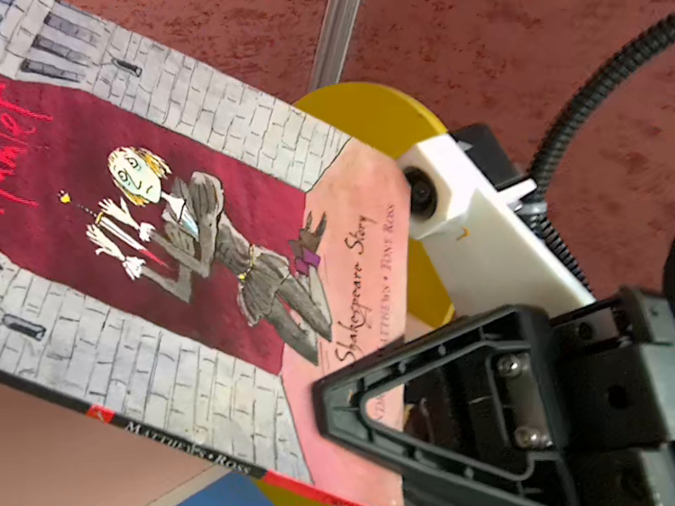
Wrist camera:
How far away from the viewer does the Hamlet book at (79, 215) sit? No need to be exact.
6 in.
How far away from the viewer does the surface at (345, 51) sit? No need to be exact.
37 in.
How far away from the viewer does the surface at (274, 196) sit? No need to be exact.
8 in.
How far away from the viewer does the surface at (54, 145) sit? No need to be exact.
6 in.
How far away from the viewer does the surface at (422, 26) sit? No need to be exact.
34 in.
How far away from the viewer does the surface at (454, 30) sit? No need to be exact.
33 in.
